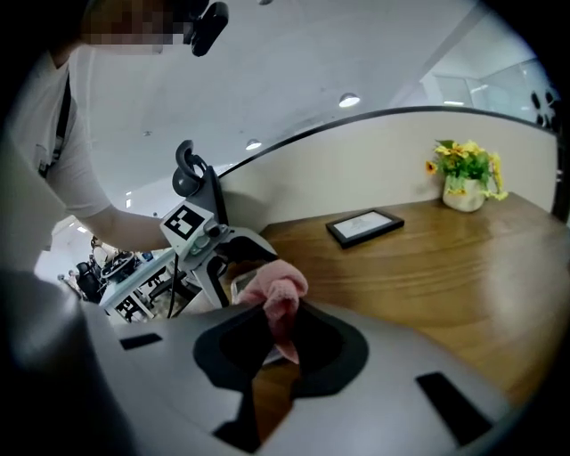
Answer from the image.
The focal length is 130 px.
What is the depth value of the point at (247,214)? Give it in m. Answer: 0.593 metres.
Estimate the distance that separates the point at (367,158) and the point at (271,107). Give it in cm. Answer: 447.7 centimetres.
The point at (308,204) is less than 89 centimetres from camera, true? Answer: Yes.
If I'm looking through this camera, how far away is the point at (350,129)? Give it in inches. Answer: 12.1 inches.
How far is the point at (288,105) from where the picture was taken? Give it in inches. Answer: 126.9 inches.
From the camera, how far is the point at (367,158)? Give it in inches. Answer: 12.7 inches.
